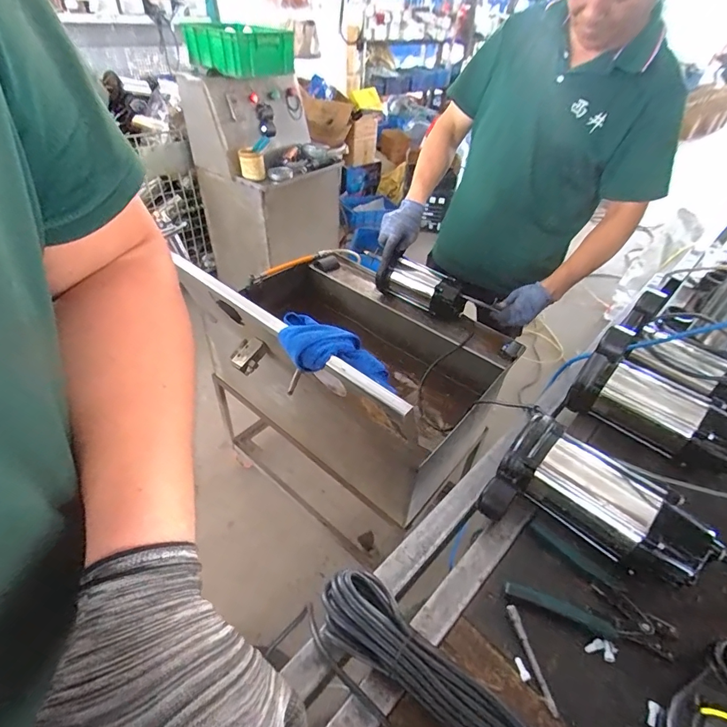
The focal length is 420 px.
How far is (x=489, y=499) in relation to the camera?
1.806 feet

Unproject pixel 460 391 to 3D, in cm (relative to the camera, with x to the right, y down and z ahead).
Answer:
(25.1, 7.1, 108.1)

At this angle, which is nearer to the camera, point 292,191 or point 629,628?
point 629,628

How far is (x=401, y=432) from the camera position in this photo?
696mm

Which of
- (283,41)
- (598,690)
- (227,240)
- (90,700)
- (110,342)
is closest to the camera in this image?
(90,700)

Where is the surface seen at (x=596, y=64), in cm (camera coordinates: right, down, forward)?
(44.6, -57.2, 79.8)

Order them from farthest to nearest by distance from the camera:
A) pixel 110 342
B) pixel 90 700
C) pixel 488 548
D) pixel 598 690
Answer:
pixel 488 548, pixel 598 690, pixel 110 342, pixel 90 700

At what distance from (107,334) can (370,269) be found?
1019 millimetres

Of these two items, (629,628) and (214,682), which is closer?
(214,682)

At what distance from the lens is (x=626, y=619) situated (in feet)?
1.56

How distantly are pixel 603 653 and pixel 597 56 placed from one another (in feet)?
3.21

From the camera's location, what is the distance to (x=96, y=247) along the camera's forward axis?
0.30 m

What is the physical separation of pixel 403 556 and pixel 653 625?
28.9 centimetres

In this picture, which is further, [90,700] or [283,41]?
[283,41]

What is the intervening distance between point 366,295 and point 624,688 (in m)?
0.95

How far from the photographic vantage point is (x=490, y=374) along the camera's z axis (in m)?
1.02

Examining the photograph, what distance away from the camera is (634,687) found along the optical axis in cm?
43.6

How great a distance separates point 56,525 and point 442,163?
112.1cm

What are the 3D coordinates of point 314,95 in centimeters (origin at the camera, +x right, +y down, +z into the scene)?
(-29.3, -160.3, 250.1)

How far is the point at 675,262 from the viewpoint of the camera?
4.003ft

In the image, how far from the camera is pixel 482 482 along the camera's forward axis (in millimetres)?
607

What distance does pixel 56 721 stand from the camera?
184 mm

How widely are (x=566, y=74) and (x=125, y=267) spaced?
3.158ft
